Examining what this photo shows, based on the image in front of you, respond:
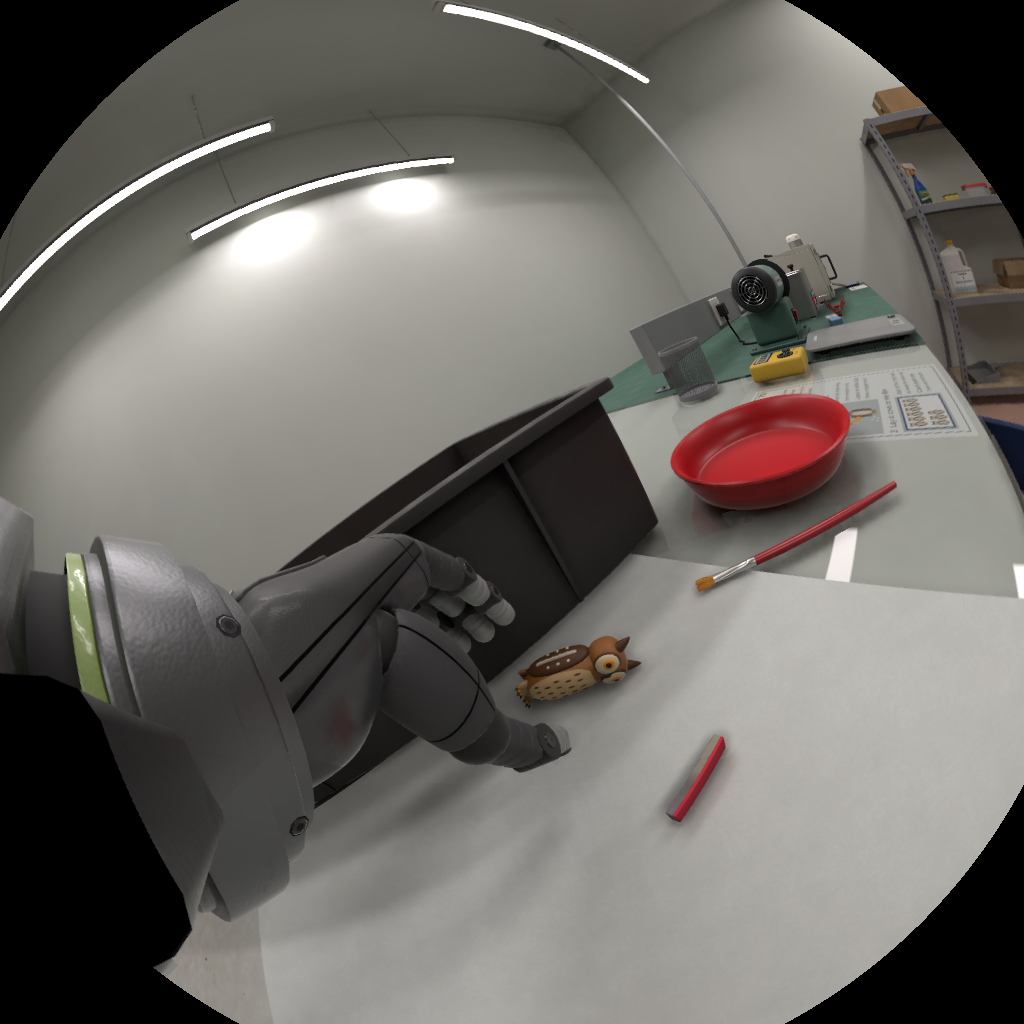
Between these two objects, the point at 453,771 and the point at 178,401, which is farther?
the point at 178,401

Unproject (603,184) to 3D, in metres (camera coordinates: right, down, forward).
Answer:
(0.651, -2.330, 1.650)

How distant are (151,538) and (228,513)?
1.028 ft

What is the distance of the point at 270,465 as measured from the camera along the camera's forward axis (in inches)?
35.05

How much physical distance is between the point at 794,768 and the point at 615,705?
99 mm

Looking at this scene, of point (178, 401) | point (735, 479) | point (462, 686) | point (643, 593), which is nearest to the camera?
point (462, 686)

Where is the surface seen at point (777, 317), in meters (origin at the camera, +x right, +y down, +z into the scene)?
(0.551, -0.404, 0.498)

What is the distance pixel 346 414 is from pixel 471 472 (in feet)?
3.28

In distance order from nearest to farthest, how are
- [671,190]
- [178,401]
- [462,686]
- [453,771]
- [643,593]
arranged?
[462,686] < [453,771] < [643,593] < [178,401] < [671,190]

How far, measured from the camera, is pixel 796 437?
0.837 feet

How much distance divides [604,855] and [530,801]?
0.163 feet

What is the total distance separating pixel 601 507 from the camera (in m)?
0.25

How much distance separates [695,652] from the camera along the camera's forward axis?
0.16 m

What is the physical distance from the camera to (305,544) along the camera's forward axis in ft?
3.12

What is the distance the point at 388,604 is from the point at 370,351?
1.20m

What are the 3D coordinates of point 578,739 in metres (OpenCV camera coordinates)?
(0.034, 0.117, 0.152)

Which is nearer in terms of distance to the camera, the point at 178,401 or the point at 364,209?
the point at 178,401

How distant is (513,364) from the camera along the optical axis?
1304 millimetres

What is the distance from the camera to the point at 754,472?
257mm

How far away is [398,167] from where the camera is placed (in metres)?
0.93

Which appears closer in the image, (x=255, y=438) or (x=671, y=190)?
(x=255, y=438)

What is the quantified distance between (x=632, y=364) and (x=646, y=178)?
157.6cm

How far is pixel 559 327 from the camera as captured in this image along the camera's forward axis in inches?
55.85
